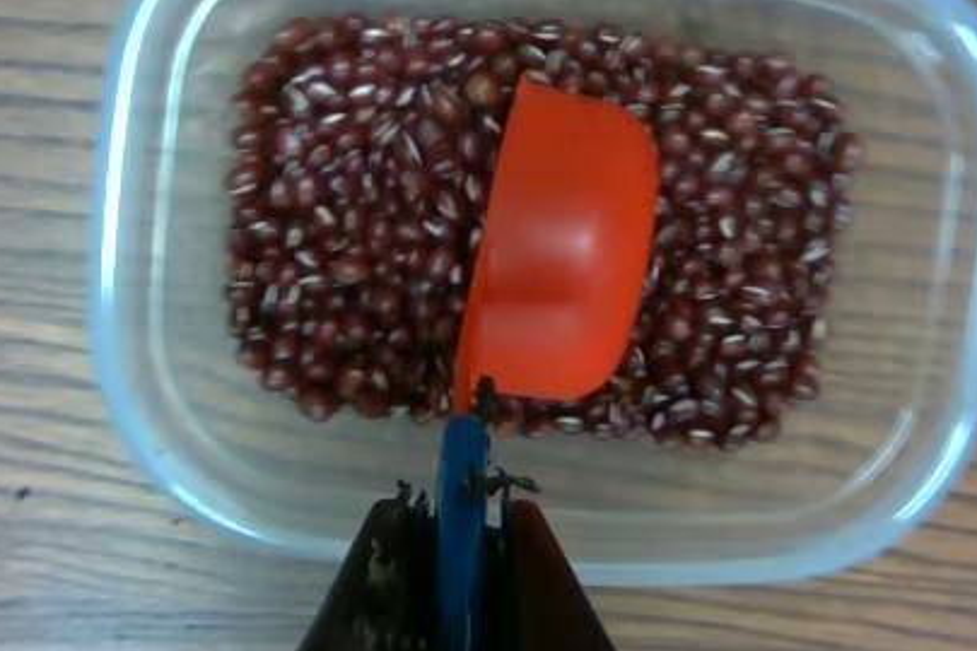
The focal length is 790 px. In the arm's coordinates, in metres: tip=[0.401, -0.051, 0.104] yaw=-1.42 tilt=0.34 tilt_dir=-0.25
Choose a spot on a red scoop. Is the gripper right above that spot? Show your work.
Red scoop: at (553, 295)
Going straight down, the gripper lands at: (479, 542)
Offset right in the picture ≈ 0.019 m
Offset up in the picture ≈ 0.021 m
Picture right, in the arm's axes = (cos(yaw), sin(yaw)) = (cos(-1.42), sin(-1.42)) = (0.150, -0.989)
Picture up, in the arm's axes = (-sin(yaw), cos(yaw)) = (0.989, 0.150)
Move = offset right · picture right + offset up · picture up = 0.019 · (0.150, -0.989) + 0.021 · (0.989, 0.150) = (0.024, -0.016) m
New position = tip + move = (0.401, -0.051) + (0.024, -0.016) = (0.425, -0.067) m
Length of the move = √(0.024² + (-0.016)²) = 0.029 m
Lined up (within 0.02 m)? 0.029 ≥ 0.02, so no
